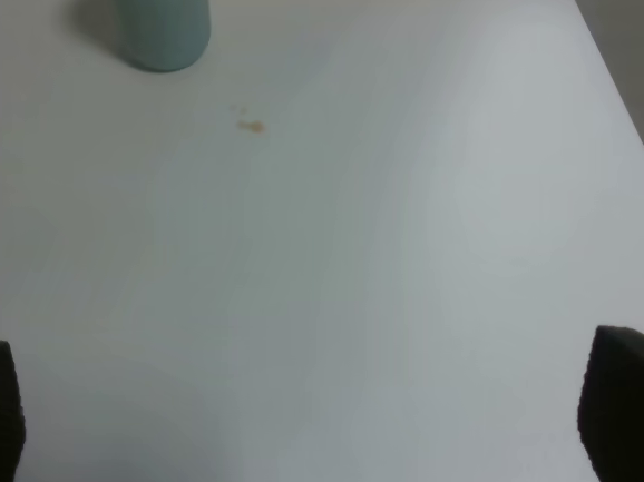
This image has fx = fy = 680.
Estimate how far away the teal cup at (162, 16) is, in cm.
45.3
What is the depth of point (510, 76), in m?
0.50
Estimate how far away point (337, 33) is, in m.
0.52
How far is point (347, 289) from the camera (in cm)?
39.1
